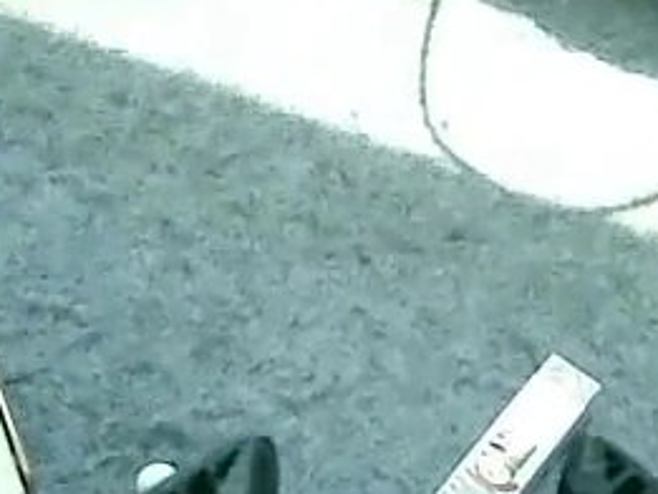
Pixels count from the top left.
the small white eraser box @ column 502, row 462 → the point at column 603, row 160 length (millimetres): 111
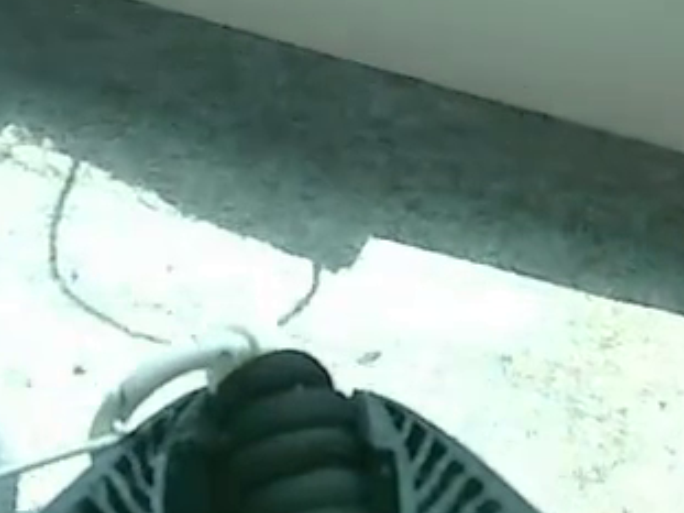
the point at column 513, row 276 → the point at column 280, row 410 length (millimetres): 245
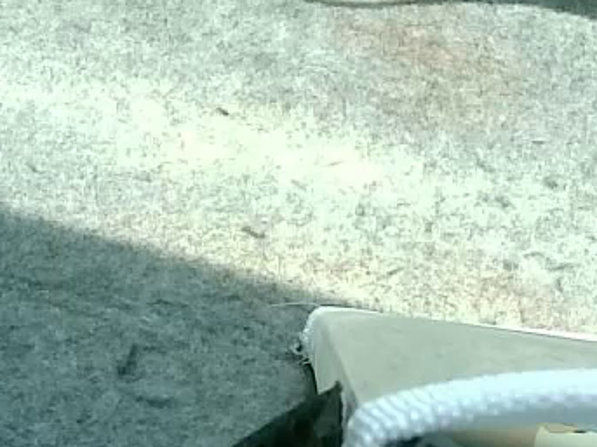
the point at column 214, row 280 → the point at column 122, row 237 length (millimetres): 41
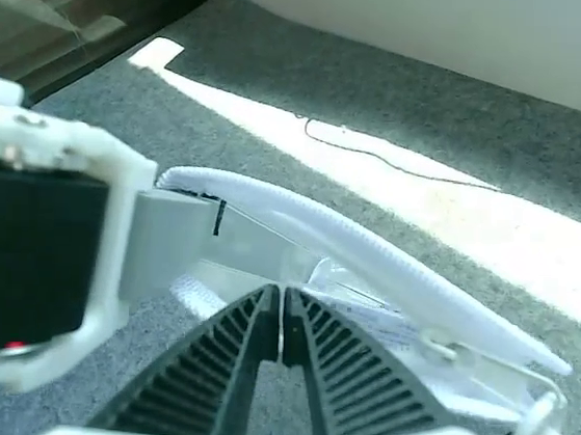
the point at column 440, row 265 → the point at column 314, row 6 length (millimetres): 368
